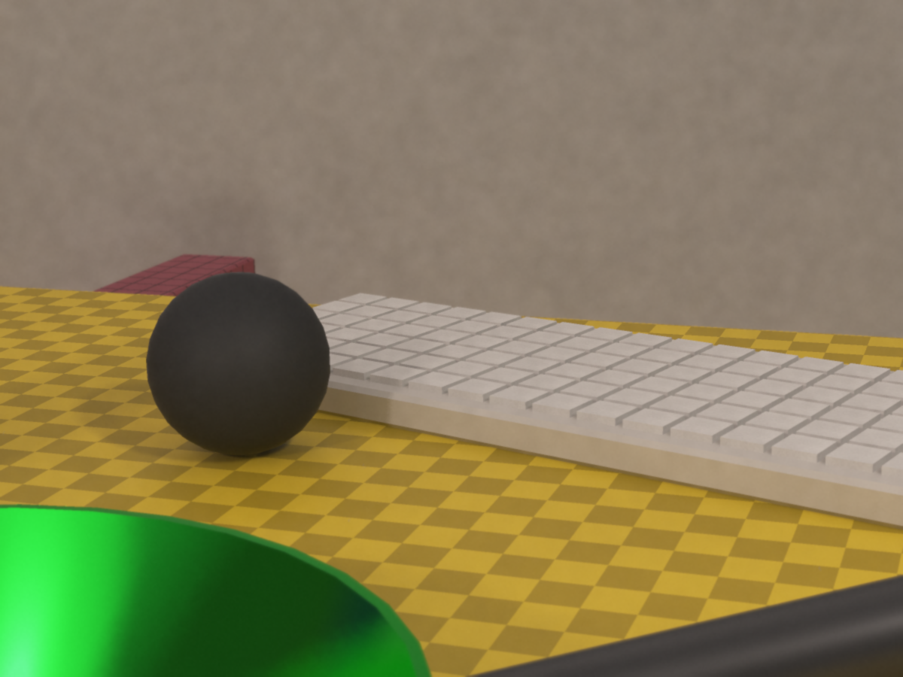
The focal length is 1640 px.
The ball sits 566 millimeters from the camera.
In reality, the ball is 65 millimeters wide.
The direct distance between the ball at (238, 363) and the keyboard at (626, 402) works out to 142 millimeters.
